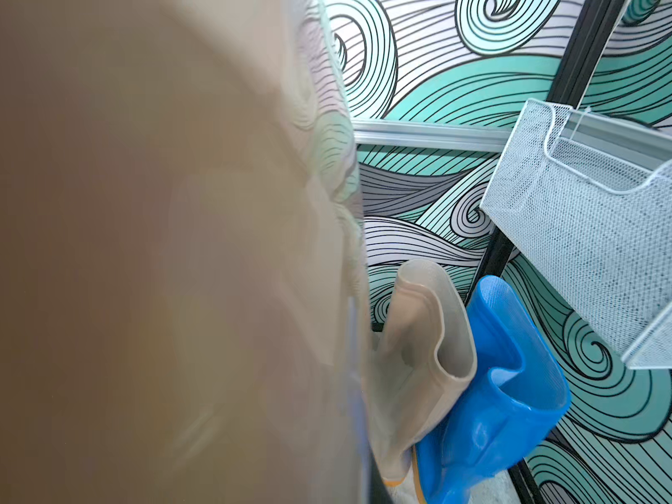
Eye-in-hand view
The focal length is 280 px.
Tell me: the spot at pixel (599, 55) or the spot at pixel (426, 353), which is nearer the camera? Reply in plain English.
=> The spot at pixel (426, 353), it seems.
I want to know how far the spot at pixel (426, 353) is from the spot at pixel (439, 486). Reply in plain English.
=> I'd say 0.185 metres.
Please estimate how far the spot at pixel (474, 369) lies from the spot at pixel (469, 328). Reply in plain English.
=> Roughly 0.044 metres in a straight line.
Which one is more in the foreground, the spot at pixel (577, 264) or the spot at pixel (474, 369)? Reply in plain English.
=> The spot at pixel (474, 369) is nearer the lens.
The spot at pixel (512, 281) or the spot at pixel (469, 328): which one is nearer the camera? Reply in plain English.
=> The spot at pixel (469, 328) is closest.
